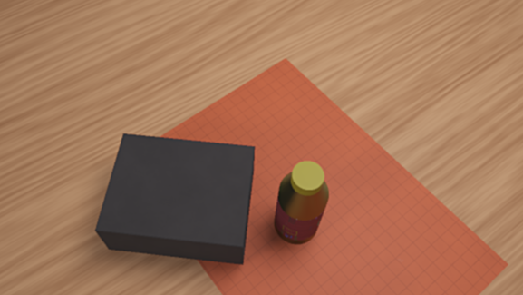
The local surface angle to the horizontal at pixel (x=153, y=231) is 0°.
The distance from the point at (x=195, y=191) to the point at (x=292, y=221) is 10.6 cm.
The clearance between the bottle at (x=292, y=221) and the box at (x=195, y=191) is 2.9 cm.
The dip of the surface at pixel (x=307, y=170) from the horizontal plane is 0°.
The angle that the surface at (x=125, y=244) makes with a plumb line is 0°.
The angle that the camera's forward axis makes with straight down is 30°.
